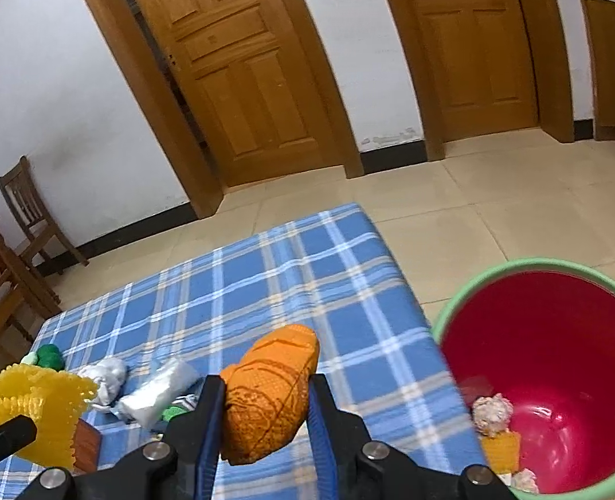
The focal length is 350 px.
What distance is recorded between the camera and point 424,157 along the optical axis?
174.8 cm

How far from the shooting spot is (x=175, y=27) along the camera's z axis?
1630 millimetres

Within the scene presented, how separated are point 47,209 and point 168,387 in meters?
2.416

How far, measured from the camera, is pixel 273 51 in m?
1.668

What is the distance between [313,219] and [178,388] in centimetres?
27.6

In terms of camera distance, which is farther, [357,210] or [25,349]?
[25,349]

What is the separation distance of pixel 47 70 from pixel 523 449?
245.1cm

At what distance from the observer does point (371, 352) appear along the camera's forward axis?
0.873ft

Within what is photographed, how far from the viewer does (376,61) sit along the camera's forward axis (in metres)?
1.475

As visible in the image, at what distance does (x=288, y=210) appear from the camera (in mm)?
1749

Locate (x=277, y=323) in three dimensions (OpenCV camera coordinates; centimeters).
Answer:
(-2.8, 6.9, 32.4)

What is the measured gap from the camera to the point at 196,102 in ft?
6.315

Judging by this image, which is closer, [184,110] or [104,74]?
[104,74]

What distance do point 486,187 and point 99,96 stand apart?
6.536 feet

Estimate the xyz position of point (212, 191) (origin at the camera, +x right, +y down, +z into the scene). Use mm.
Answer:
(-562, -364, 2060)

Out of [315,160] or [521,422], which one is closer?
[521,422]

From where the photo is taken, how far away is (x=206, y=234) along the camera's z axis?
1845 millimetres
